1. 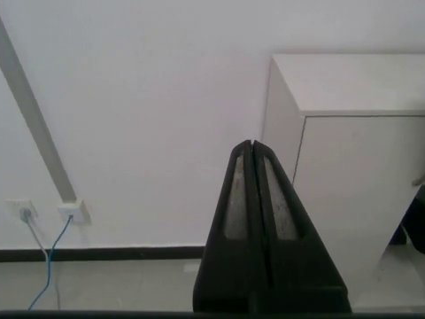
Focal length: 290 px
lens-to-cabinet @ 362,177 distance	0.431 meters
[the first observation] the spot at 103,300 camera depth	0.888 meters
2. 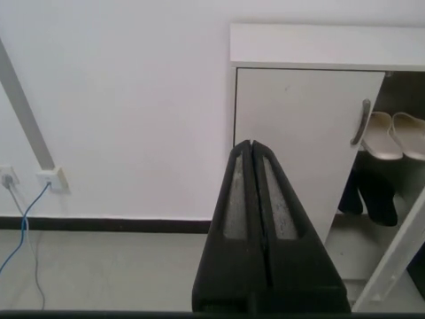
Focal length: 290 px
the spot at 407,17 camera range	0.596 meters
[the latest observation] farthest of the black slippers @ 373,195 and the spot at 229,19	the black slippers @ 373,195
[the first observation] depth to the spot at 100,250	0.941 meters
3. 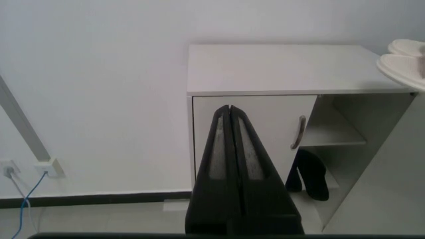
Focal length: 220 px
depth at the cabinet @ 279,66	0.434 meters
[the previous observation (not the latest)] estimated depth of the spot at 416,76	0.668 meters
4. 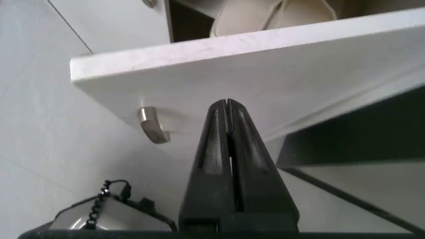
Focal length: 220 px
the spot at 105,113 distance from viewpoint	0.991 meters
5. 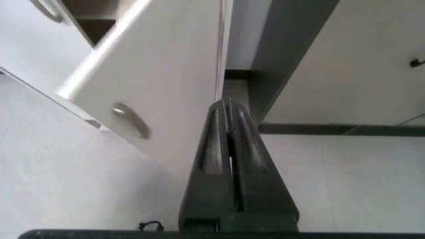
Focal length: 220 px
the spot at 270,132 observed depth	1.045 meters
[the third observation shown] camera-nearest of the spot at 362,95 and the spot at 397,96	the spot at 397,96
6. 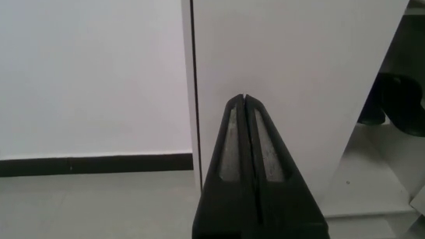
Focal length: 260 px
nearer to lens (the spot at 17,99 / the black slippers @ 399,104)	the black slippers @ 399,104
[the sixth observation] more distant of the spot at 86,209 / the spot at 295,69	the spot at 86,209
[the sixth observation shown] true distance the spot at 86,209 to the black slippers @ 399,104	0.733 meters
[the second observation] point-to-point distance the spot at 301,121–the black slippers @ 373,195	0.394 meters
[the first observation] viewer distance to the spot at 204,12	0.524 meters
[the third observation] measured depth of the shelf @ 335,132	0.575 meters
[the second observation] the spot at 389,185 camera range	0.715 meters
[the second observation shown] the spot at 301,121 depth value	0.462 meters
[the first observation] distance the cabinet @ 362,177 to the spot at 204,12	0.388 meters
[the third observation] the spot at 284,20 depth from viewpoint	0.536 meters
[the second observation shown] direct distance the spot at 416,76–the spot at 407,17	0.145 meters
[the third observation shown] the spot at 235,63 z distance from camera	0.439 meters
